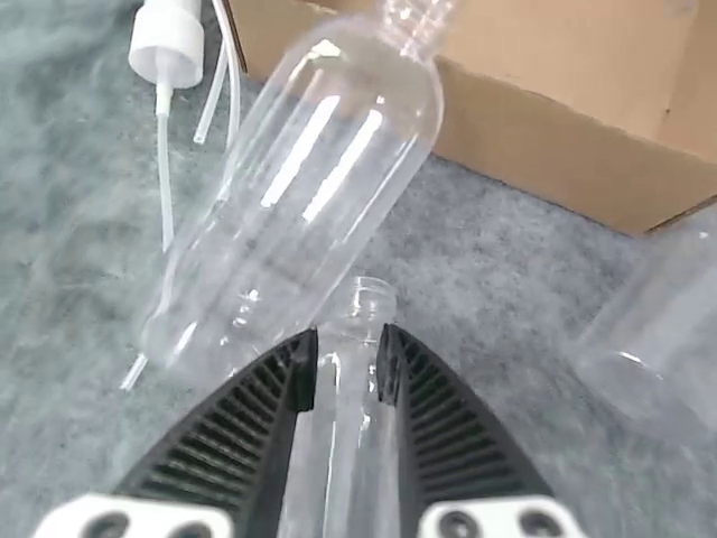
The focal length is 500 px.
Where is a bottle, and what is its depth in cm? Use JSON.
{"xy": [337, 133], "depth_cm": 14.4}
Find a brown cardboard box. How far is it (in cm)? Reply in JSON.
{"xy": [576, 77], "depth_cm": 19.6}
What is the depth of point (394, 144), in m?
0.144
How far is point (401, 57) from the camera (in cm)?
13.7
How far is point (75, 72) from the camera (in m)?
0.183
